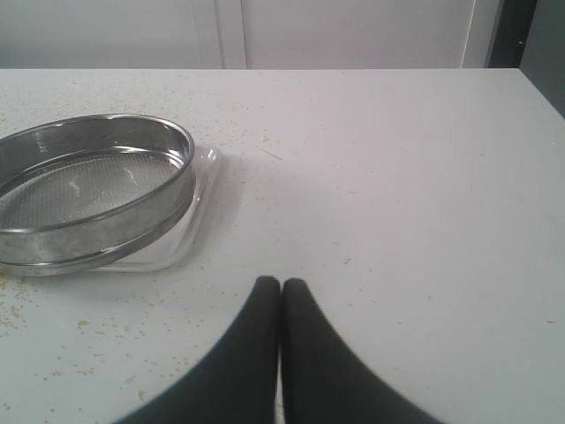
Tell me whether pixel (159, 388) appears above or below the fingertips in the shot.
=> Pixel (159, 388) appears below the fingertips in the shot.
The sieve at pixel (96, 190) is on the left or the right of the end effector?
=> Left, I think.
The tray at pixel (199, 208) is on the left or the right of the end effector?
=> Left, I think.
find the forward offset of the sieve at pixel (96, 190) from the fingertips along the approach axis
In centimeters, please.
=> Approx. 32.0 cm.
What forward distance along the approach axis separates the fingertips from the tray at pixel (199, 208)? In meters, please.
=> I'd say 0.282 m.
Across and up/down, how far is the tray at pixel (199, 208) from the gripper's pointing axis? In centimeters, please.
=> It's 7.5 cm left and 8.5 cm down.
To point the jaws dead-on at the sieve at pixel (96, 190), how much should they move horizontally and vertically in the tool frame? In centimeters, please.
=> Move 18.4 cm left and 8.1 cm down.
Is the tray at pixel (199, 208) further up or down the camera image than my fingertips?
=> In the camera image, the tray at pixel (199, 208) appears further up.
